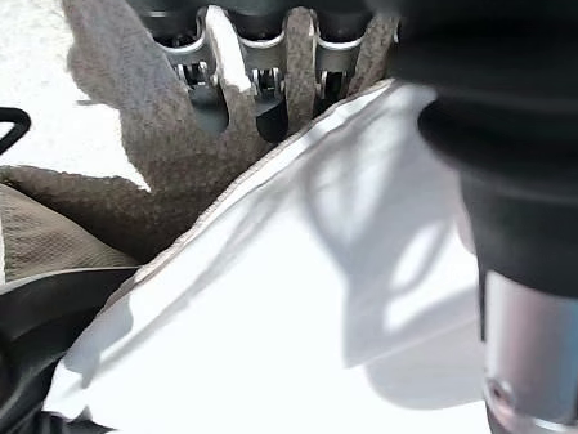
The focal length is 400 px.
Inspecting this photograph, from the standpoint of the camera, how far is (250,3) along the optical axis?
0.298 feet

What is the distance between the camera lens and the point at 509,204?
6.5 centimetres

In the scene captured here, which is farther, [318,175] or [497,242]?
[318,175]

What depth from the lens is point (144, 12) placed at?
101 millimetres

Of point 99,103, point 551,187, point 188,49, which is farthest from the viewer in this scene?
point 99,103

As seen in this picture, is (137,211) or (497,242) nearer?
(497,242)

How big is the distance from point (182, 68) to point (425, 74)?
104 millimetres

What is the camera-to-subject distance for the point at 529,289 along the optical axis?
0.230 ft

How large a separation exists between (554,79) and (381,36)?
0.159 m

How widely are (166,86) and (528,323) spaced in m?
0.215

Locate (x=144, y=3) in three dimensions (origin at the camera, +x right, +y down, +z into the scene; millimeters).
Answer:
(-34, -50, 96)

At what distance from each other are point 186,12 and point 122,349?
0.141 meters

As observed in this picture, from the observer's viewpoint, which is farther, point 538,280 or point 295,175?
point 295,175

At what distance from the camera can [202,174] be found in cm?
27.8

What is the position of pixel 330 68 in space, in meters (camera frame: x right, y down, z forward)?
(0.016, -0.057, 0.158)

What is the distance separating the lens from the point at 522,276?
0.070 meters

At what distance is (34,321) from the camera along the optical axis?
0.178 metres

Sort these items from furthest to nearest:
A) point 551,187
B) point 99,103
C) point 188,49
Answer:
point 99,103
point 188,49
point 551,187

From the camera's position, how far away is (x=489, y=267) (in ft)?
0.247

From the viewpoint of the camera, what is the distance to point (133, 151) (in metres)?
0.269

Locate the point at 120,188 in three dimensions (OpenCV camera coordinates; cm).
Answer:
(-12.4, -2.1, 29.3)

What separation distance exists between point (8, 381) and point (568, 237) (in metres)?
0.194

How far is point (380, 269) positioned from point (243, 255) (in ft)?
0.172
